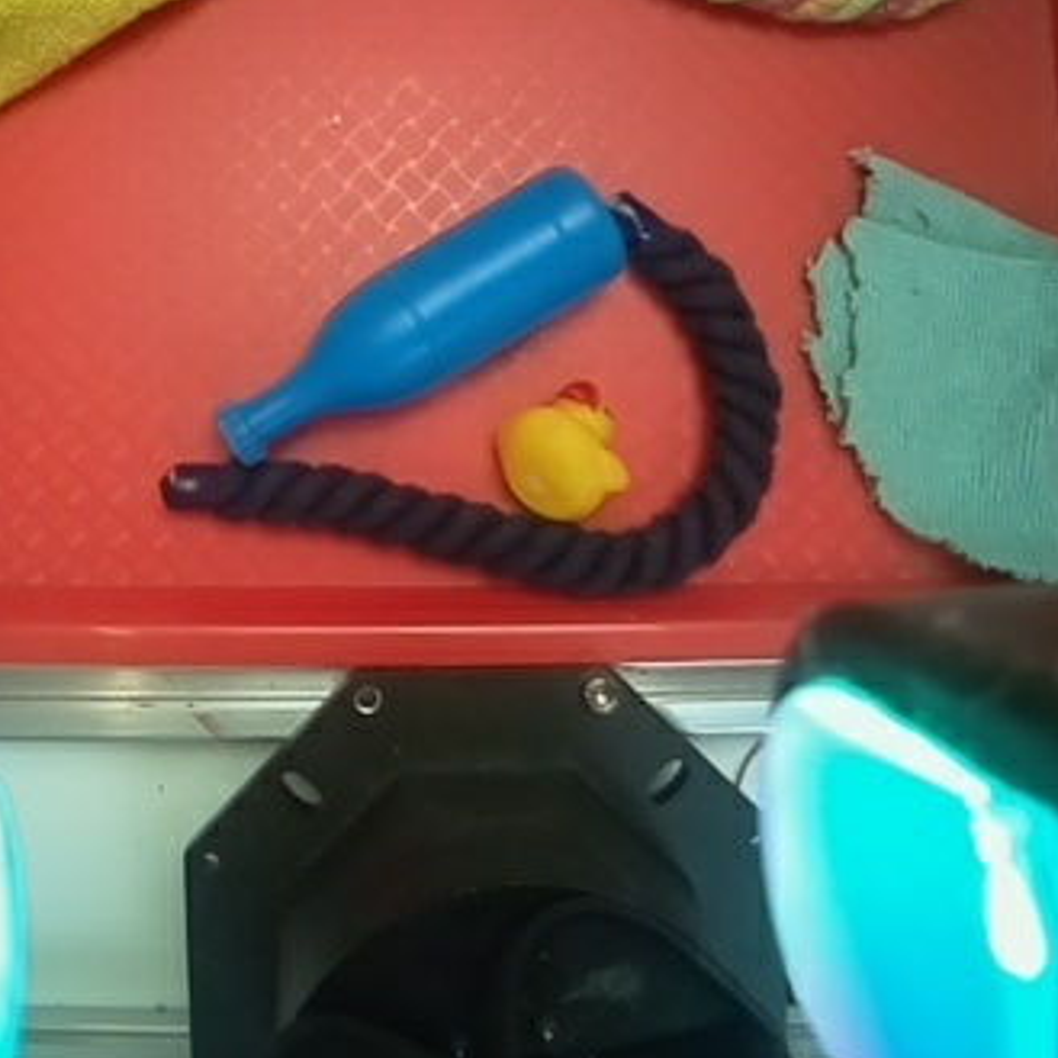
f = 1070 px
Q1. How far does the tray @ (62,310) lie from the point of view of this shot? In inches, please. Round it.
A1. 11 in

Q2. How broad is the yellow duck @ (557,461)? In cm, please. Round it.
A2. 3 cm

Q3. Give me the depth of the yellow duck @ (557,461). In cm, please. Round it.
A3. 27 cm

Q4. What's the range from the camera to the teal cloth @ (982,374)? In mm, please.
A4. 286 mm

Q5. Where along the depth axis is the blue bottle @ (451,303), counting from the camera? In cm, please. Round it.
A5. 26 cm

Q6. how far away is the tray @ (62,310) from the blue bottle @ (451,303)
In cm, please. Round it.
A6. 11 cm

